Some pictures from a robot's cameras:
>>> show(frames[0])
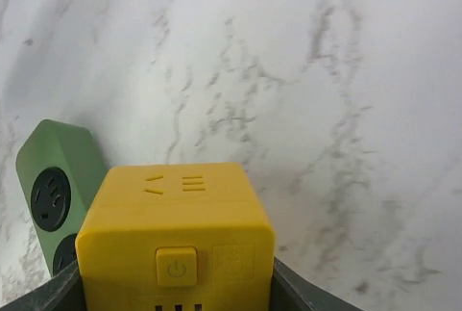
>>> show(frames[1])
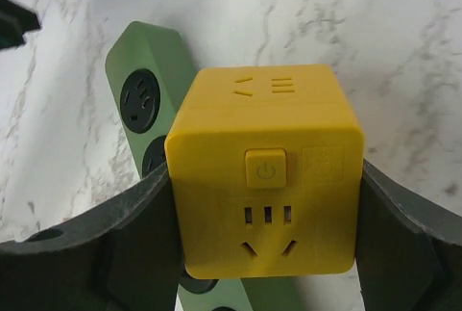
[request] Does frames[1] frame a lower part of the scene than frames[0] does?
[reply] yes
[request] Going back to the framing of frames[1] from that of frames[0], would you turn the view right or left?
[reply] left
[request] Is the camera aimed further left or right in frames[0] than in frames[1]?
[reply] right
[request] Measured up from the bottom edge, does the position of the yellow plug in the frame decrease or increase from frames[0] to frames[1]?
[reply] increase
